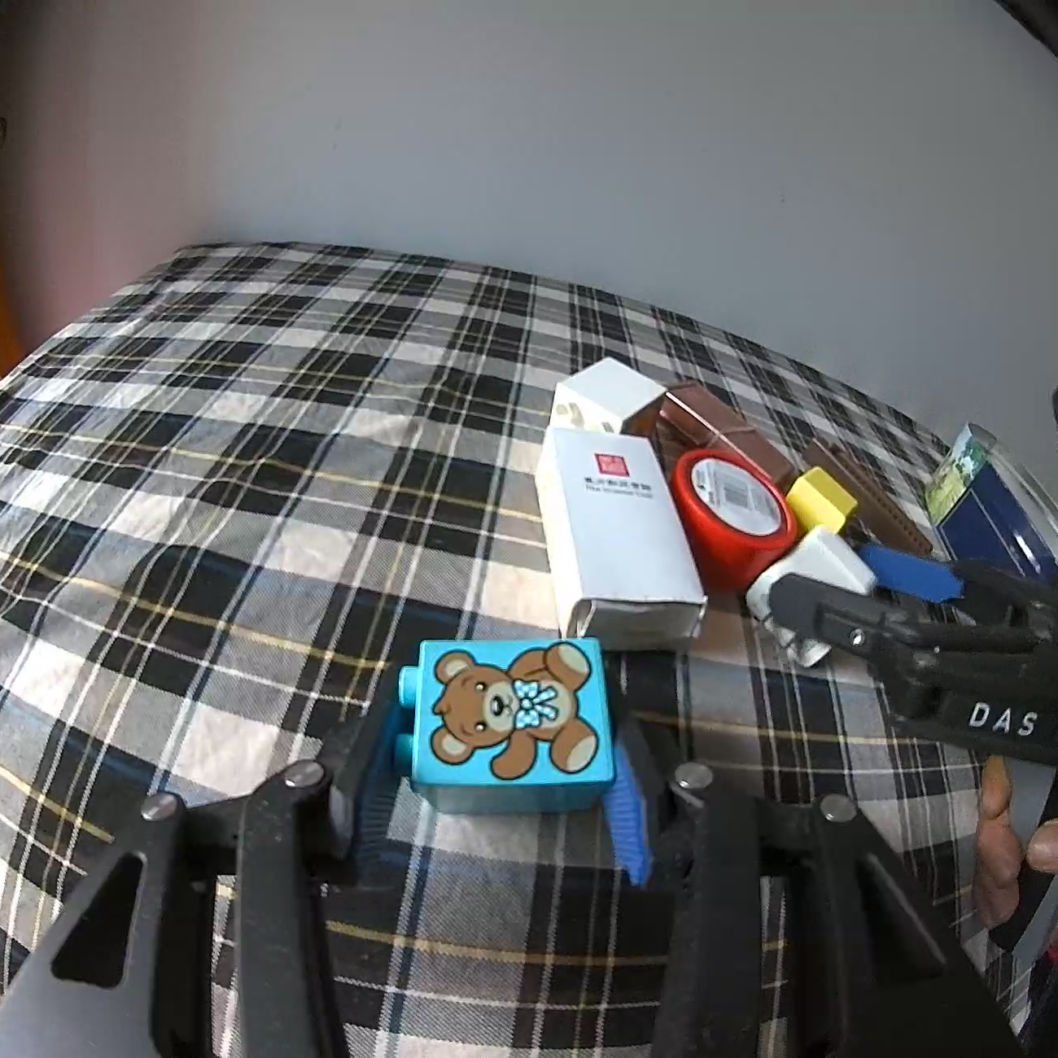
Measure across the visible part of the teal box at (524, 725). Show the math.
True size ≈ 4.1 cm
Edge pixels: (410, 727), (609, 725)
Size in pixels = √((609 - 410)² + (727 - 725)²) = 199 px
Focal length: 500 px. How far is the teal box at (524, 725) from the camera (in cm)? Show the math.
Depth = focal length · true size / size in pixels = 500 · 4.1 / 199 = 10.3 cm
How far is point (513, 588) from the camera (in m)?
0.155
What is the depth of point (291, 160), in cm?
29.2
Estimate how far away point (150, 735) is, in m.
0.102
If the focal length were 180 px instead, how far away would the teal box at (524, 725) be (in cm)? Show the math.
Depth = focal length · true size / size in pixels = 180 · 4.1 / 199 = 3.7 cm
